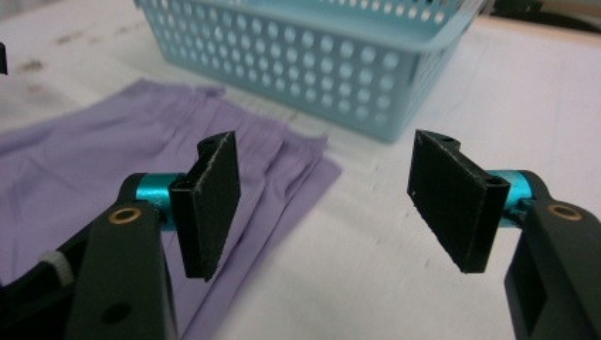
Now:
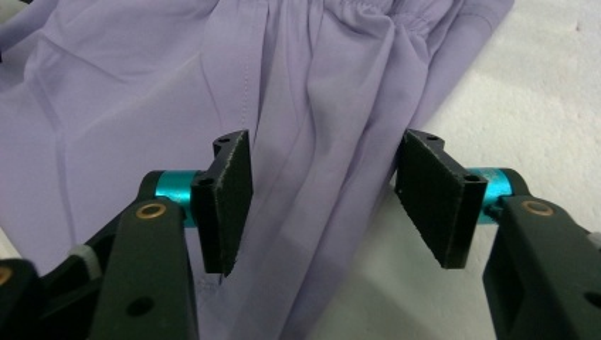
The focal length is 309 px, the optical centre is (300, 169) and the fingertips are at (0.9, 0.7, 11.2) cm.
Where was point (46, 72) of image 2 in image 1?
[23, 183]
